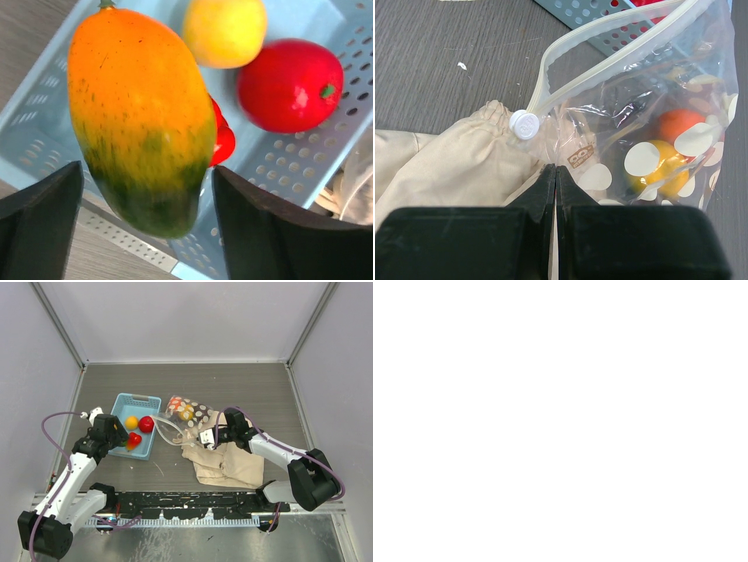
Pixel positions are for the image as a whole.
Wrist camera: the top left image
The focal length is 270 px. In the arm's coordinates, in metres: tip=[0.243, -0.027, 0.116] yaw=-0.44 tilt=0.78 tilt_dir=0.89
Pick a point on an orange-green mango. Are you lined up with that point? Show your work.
Orange-green mango: pixel (140, 109)
Where the gripper would land, going straight down: (146, 169)
Offset right in the image ≈ -0.010 m
Offset up in the image ≈ 0.034 m
Image right, in the arm's axes = (cos(yaw), sin(yaw)) = (cos(-0.44), sin(-0.44)) = (0.905, -0.426)
Image up, in the arm's axes = (-sin(yaw), cos(yaw)) = (0.426, 0.905)
Move = offset right * image right + offset up * image up = -0.010 * (0.905, -0.426) + 0.034 * (0.426, 0.905) = (0.005, 0.035) m
New position = tip + move = (0.243, -0.027) + (0.005, 0.035) = (0.248, 0.008) m
Length of the move = sqrt(0.005^2 + 0.035^2) = 0.035 m
Lined up (within 0.02 m)? 0.035 >= 0.02, so no
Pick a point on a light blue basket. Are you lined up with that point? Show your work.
Light blue basket: pixel (32, 137)
Where the gripper would land, going straight down: (146, 169)
Offset right in the image ≈ -0.070 m
Offset up in the image ≈ 0.010 m
Image right, in the arm's axes = (cos(yaw), sin(yaw)) = (cos(-0.44), sin(-0.44)) = (0.905, -0.426)
Image up, in the arm's axes = (-sin(yaw), cos(yaw)) = (0.426, 0.905)
Move = offset right * image right + offset up * image up = -0.070 * (0.905, -0.426) + 0.010 * (0.426, 0.905) = (-0.059, 0.039) m
New position = tip + move = (0.243, -0.027) + (-0.059, 0.039) = (0.184, 0.012) m
Length of the move = sqrt((-0.059)^2 + 0.039^2) = 0.071 m
Lined up (within 0.02 m)? 0.071 >= 0.02, so no
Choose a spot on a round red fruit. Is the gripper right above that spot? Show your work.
Round red fruit: pixel (289, 85)
Where the gripper would land, going straight down: (146, 169)
Offset right in the image ≈ 0.114 m
Offset up in the image ≈ 0.051 m
Image right, in the arm's axes = (cos(yaw), sin(yaw)) = (cos(-0.44), sin(-0.44)) = (0.905, -0.426)
Image up, in the arm's axes = (-sin(yaw), cos(yaw)) = (0.426, 0.905)
Move = offset right * image right + offset up * image up = 0.114 * (0.905, -0.426) + 0.051 * (0.426, 0.905) = (0.125, -0.002) m
New position = tip + move = (0.243, -0.027) + (0.125, -0.002) = (0.368, -0.029) m
Length of the move = sqrt(0.125^2 + (-0.002)^2) = 0.125 m
Lined up (within 0.02 m)? 0.125 >= 0.02, so no
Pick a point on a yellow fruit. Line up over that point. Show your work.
Yellow fruit: pixel (224, 24)
Where the gripper would land, going straight down: (146, 169)
Offset right in the image ≈ 0.064 m
Offset up in the image ≈ 0.091 m
Image right, in the arm's axes = (cos(yaw), sin(yaw)) = (cos(-0.44), sin(-0.44)) = (0.905, -0.426)
Image up, in the arm's axes = (-sin(yaw), cos(yaw)) = (0.426, 0.905)
Move = offset right * image right + offset up * image up = 0.064 * (0.905, -0.426) + 0.091 * (0.426, 0.905) = (0.097, 0.055) m
New position = tip + move = (0.243, -0.027) + (0.097, 0.055) = (0.340, 0.028) m
Length of the move = sqrt(0.097^2 + 0.055^2) = 0.112 m
Lined up before the move (within 0.02 m)? 0.112 >= 0.02, so no
